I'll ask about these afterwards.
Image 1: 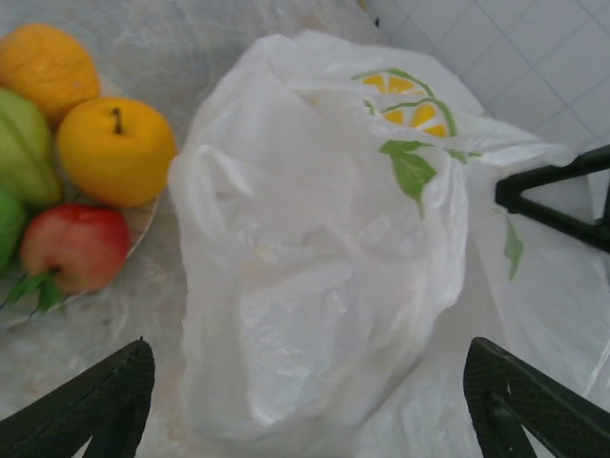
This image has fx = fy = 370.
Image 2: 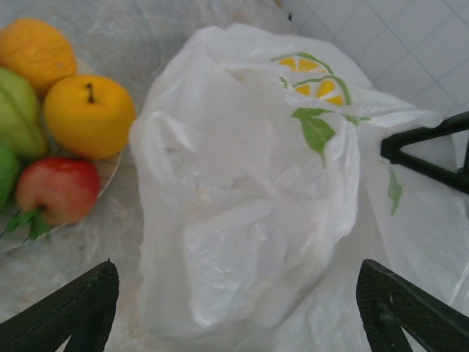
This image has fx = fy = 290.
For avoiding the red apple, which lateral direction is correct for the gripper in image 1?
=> Right
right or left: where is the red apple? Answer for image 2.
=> Left
